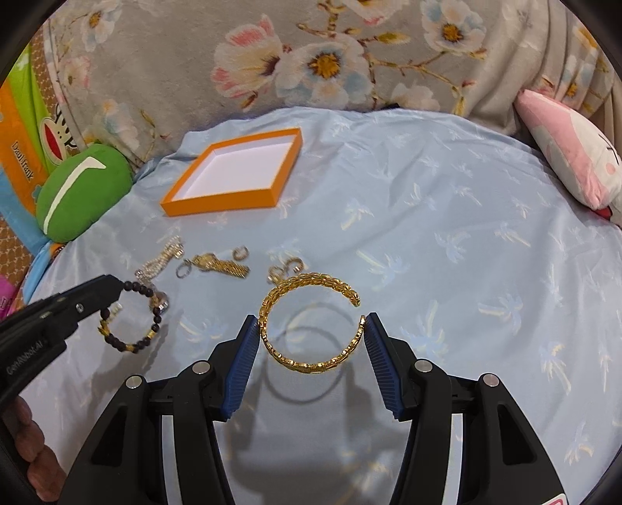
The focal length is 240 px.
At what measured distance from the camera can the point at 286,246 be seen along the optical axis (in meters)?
0.25

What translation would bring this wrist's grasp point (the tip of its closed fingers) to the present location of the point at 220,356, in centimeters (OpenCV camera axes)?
(-3.7, 0.1, -4.5)

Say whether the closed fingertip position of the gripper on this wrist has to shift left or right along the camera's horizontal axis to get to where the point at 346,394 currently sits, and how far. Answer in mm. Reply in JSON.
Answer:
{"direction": "right", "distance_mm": 21}

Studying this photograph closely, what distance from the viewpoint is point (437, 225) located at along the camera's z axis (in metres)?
0.24

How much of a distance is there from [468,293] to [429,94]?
51.3 centimetres

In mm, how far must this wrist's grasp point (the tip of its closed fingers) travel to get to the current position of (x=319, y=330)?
51

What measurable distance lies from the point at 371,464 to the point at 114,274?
0.39m

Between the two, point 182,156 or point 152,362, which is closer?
point 152,362

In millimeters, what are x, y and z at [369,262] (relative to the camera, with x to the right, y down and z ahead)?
(52, 0, 217)

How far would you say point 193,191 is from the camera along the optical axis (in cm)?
38.9

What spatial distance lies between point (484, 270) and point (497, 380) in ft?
0.55

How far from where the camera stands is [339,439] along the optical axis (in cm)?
11.9

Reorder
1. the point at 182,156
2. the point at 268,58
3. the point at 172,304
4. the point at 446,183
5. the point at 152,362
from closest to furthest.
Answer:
the point at 152,362 → the point at 172,304 → the point at 446,183 → the point at 268,58 → the point at 182,156

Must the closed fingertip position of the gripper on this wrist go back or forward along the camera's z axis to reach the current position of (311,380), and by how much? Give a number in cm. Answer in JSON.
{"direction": "forward", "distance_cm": 2.2}

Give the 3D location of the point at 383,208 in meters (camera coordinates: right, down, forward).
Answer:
(0.084, -0.063, 0.273)

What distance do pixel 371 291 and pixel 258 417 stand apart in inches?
5.19

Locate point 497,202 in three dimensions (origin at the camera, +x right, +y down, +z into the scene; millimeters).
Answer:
(263, -83, 260)

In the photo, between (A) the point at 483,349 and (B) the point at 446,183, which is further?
(B) the point at 446,183

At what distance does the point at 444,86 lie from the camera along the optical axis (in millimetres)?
390

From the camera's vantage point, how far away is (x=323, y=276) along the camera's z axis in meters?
0.14

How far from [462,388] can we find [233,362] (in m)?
0.09

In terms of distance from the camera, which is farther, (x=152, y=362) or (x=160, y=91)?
(x=160, y=91)

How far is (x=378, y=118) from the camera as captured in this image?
42.7 cm

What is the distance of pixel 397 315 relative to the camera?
176mm

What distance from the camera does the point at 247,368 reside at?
9.3cm

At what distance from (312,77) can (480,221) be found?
1.477 feet

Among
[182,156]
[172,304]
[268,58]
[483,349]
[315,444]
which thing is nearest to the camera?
[315,444]
